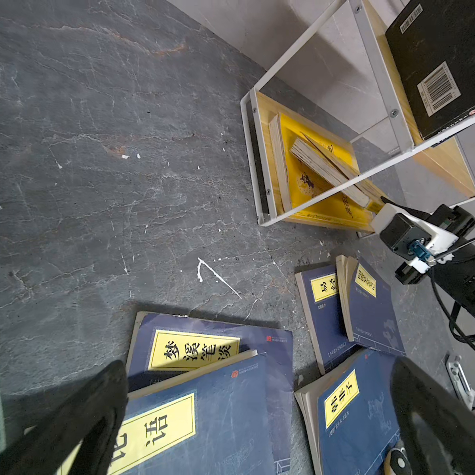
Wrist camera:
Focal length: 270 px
Q1. Which side should I shove the labelled navy book near column 370, row 320 from, right or left, so it slides out of the frame across the closer side edge?
A1. left

Q2. Treating the picture as a map oriented with north at the top, which is further south: the yellow book near column 336, row 211 or the labelled navy book near column 370, row 320?
A2. the labelled navy book

